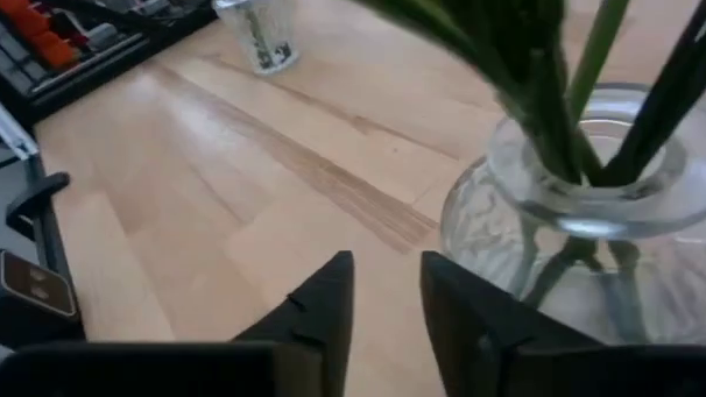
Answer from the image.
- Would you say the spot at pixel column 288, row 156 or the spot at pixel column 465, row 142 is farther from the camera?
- the spot at pixel column 288, row 156
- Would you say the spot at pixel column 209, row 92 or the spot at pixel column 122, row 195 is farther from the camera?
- the spot at pixel column 209, row 92
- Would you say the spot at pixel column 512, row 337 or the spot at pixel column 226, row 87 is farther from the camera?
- the spot at pixel column 226, row 87
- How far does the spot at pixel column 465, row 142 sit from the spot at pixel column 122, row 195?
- 277 mm
